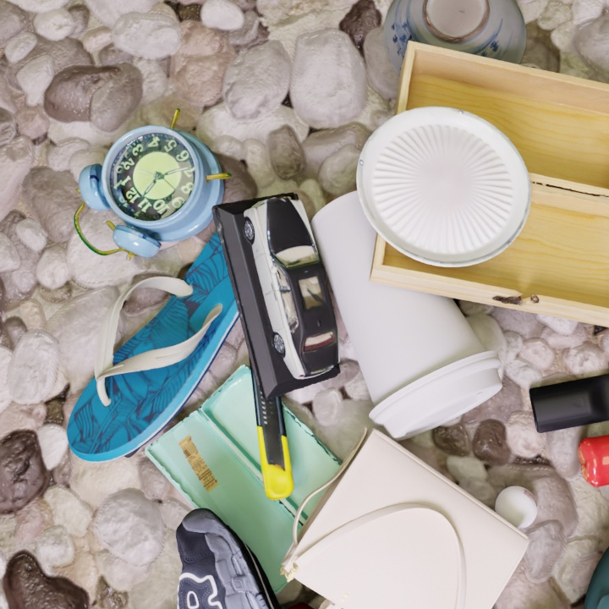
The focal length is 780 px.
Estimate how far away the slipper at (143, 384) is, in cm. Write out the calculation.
Opposite edges: (229, 276), (73, 454)
Physical span across the line of sight ≈ 23.0 cm
Span in the image = √((229 − 73)² + (454 − 276)²) = 237 px
Distance = focal length × physical span / span in the image = 780 × 23.0 / 237 = 75.7 cm
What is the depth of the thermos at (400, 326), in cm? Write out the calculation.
Opposite edges: (315, 213), (471, 410)
Physical span across the line of sight ≈ 23.8 cm
Span in the image = √((471 − 315)² + (410 − 213)²) = 251 px
Distance = focal length × physical span / span in the image = 780 × 23.8 / 251 = 74.0 cm
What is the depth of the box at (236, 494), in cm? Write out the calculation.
Opposite edges: (149, 445), (286, 585)
Physical span across the line of sight ≈ 19.0 cm
Span in the image = √((286 − 149)² + (585 − 445)²) = 196 px
Distance = focal length × physical span / span in the image = 780 × 19.0 / 196 = 75.6 cm
